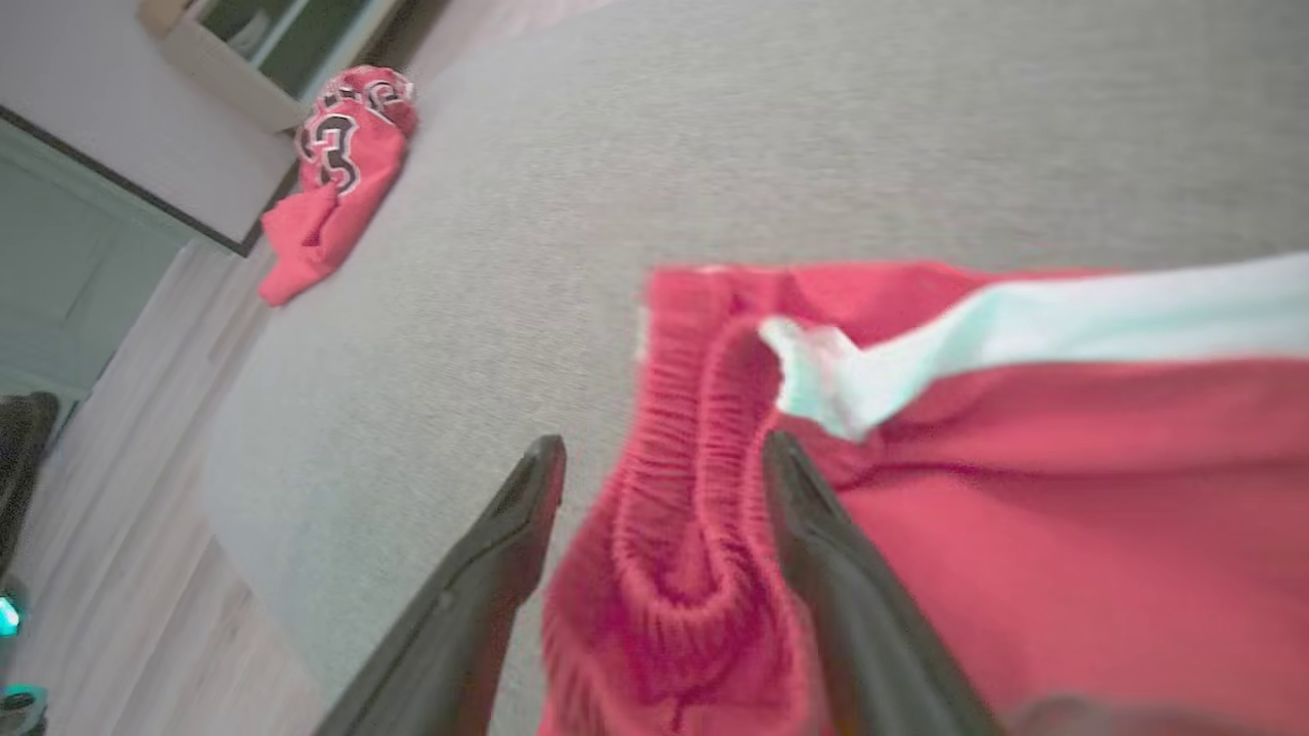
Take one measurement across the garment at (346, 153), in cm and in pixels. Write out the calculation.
Physical span ~ 22.4 cm
Opposite edges: (268, 302), (392, 69)
Span in the image = sqrt((392 - 268)**2 + (302 - 69)**2) = 264 px
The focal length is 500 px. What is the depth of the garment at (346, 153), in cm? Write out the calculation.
Distance from the camera = focal length * physical span / span in the image = 500 * 22.4 / 264 = 42.4 cm
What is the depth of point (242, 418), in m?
0.395
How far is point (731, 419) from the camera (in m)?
0.119
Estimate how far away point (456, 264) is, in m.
0.282
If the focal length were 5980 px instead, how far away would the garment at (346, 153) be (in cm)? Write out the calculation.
Distance from the camera = focal length * physical span / span in the image = 5980 * 22.4 / 264 = 507.4 cm
